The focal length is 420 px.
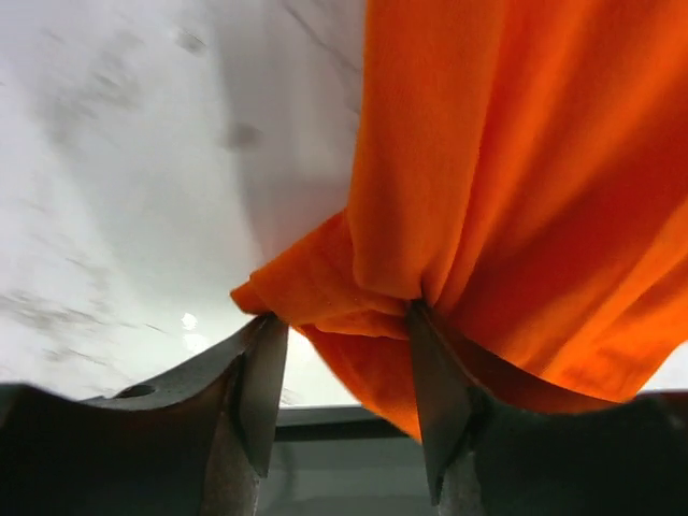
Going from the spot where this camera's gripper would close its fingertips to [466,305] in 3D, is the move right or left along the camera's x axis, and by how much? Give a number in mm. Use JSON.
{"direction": "right", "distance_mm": 41}

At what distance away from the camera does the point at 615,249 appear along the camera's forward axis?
0.406 feet

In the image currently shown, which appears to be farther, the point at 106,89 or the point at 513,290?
the point at 513,290

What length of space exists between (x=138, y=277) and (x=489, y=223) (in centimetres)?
11.6

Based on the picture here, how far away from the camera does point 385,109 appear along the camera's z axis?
0.101 meters

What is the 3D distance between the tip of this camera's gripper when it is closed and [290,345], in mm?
35

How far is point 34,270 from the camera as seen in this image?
5.49 inches

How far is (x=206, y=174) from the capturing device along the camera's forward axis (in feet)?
0.382

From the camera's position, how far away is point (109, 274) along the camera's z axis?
14.2 centimetres

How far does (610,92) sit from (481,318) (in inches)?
2.93

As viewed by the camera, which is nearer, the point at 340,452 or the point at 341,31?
the point at 341,31

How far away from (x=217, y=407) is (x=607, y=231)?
0.379 ft

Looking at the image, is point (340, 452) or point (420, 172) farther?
point (340, 452)

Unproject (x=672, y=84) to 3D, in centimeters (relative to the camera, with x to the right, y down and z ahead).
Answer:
(7.8, -4.2, 10.0)

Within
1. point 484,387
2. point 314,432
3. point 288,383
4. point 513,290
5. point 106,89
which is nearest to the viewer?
point 484,387

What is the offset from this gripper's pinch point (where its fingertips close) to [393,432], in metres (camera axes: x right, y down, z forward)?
(0.025, 0.072, 0.071)

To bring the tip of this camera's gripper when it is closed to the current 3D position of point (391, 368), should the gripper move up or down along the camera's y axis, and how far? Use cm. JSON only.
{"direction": "down", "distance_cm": 2.0}

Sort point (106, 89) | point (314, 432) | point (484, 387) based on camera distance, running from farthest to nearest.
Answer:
point (314, 432), point (106, 89), point (484, 387)

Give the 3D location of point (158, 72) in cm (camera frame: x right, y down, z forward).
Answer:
(-4.5, -4.4, 9.8)

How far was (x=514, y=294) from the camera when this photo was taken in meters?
0.135

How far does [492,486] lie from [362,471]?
0.668 ft

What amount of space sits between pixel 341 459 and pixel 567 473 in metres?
0.212

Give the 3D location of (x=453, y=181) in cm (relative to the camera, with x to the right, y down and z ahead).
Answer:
(2.7, -2.0, 11.0)

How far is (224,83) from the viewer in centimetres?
10.0

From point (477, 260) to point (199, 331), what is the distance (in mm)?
107

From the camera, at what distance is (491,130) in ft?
0.352

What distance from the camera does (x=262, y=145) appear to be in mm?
111
